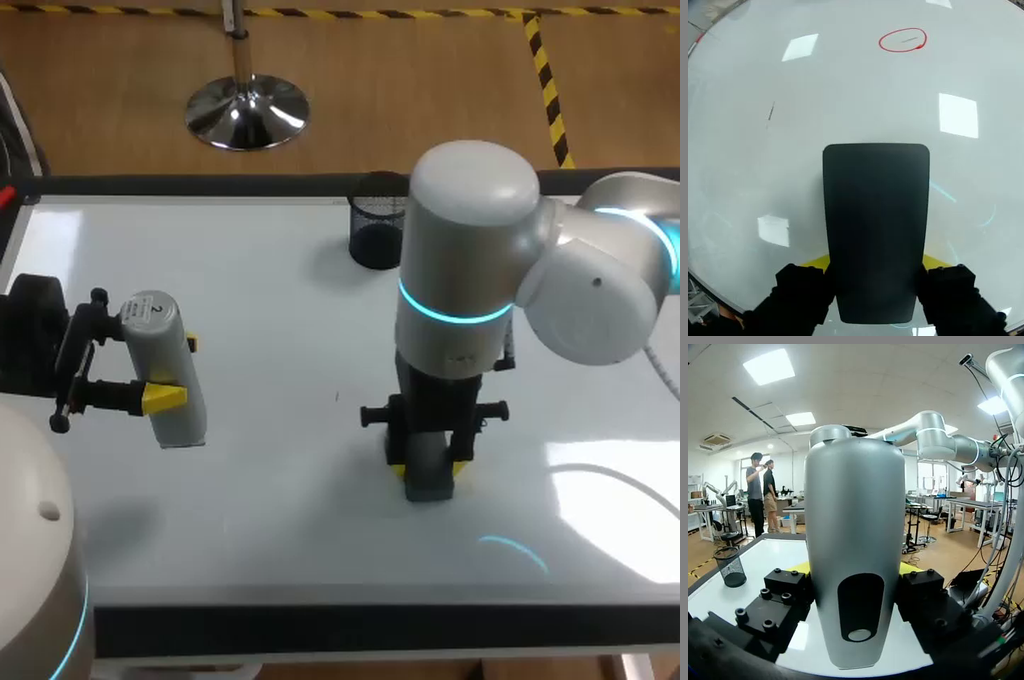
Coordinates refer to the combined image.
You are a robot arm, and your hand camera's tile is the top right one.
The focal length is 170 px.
Give your best guess for how wide the eraser at (875, 207) is. Measure in millimeters.
Answer:
49 millimeters
which of the eraser at (875, 207) and the small dark stroke at (772, 112) does the camera see from farther away
Answer:
the small dark stroke
